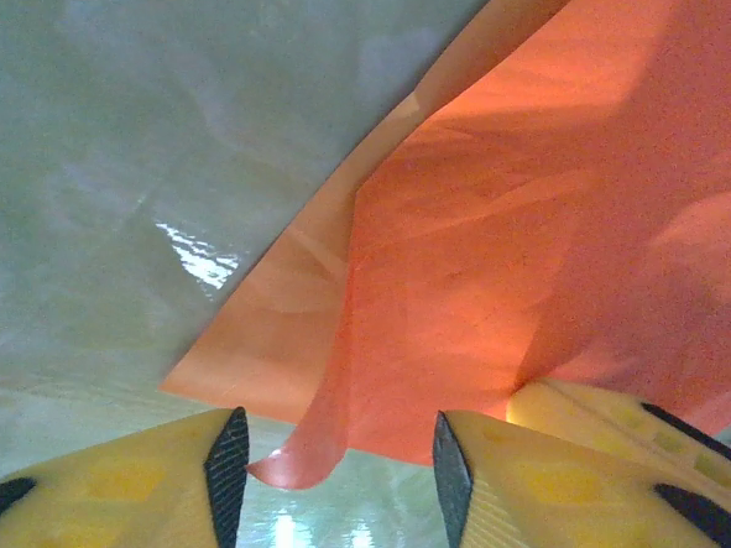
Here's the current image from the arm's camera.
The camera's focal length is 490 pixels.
To bring the tool in line with the thin bright orange paper sheet at (542, 233), nudge it right.
Measured along the approach axis, the fingertips are short of the thin bright orange paper sheet at (542, 233) by 4 cm.
